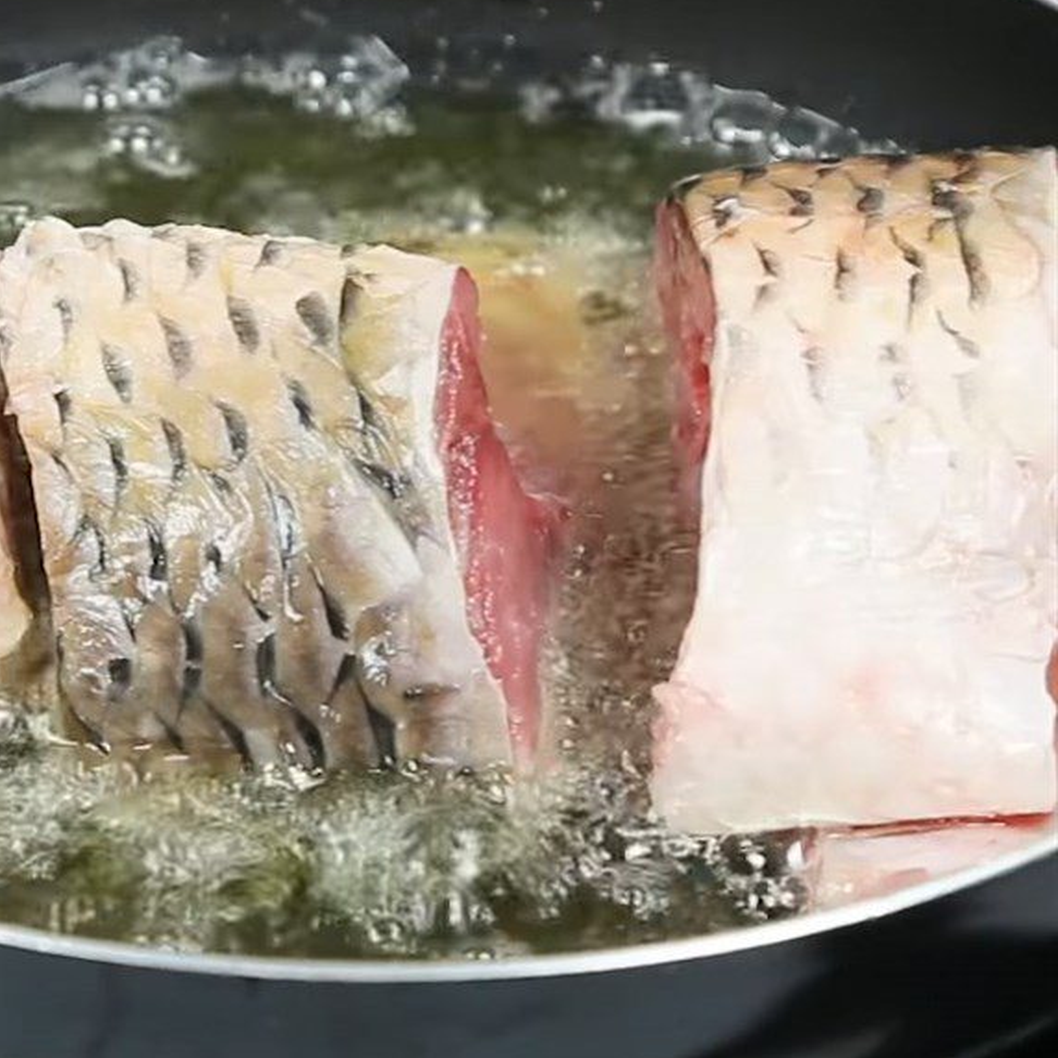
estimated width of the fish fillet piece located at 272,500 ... 7.7 cm
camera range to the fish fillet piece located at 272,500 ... 45.6 cm
